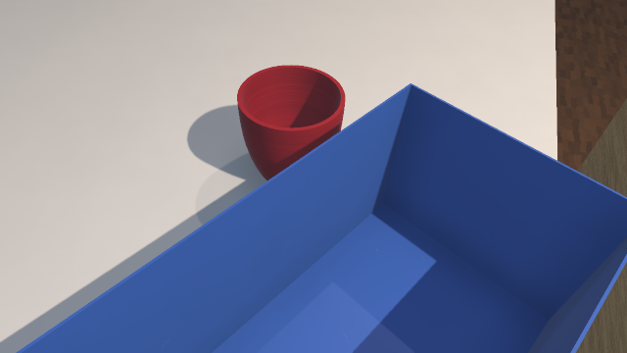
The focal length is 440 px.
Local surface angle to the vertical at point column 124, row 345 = 0°
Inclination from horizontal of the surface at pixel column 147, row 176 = 0°
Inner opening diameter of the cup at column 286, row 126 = 87 millimeters
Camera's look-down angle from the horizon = 47°
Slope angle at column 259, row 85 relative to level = 89°
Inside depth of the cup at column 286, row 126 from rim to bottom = 78 millimeters
